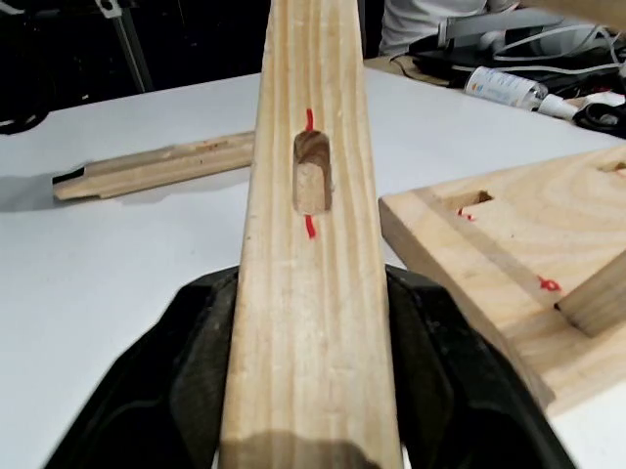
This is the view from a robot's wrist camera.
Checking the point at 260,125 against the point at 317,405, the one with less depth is the point at 317,405.
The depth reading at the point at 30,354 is 14.9 centimeters.
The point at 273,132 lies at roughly 10.1 centimeters from the camera.
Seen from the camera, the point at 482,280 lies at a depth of 14.5 centimeters.
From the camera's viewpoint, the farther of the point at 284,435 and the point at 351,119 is the point at 351,119.
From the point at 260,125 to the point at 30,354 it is 16.4 centimeters.
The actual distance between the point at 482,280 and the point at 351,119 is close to 10.1 centimeters.
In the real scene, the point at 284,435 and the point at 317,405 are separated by 0.9 centimeters, point to point.
